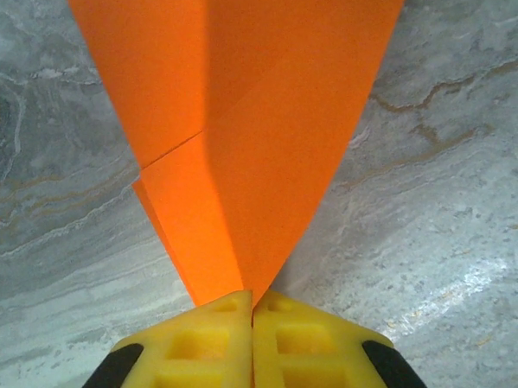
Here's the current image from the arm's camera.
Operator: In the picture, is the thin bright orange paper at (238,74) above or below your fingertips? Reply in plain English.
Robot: In the picture, the thin bright orange paper at (238,74) is above the fingertips.
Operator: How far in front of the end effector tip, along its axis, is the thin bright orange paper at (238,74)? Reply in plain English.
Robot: The approach depth from the fingertips to the thin bright orange paper at (238,74) is about 40 millimetres.
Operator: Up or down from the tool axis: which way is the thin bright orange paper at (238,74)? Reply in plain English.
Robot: In the tool frame, the vertical direction toward the thin bright orange paper at (238,74) is up.
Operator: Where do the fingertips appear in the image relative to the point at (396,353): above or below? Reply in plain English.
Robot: In the image, the fingertips are above the point at (396,353).
